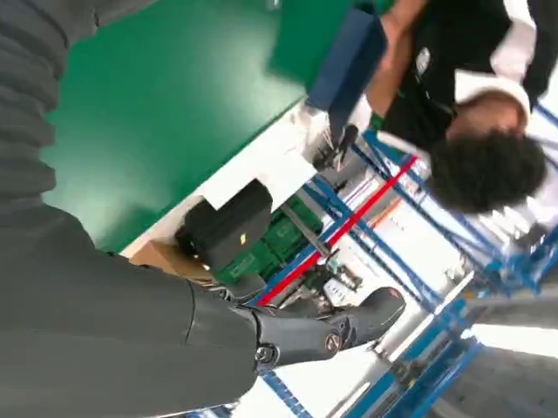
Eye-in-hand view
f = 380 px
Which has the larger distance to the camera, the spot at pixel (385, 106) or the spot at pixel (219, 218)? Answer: The spot at pixel (385, 106)
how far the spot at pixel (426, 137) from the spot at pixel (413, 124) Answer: 53 mm
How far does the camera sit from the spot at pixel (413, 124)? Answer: 1070 mm
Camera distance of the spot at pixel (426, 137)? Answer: 1052 mm
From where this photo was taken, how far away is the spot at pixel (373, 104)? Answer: 1111 mm
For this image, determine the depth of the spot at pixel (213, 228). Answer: 900 mm
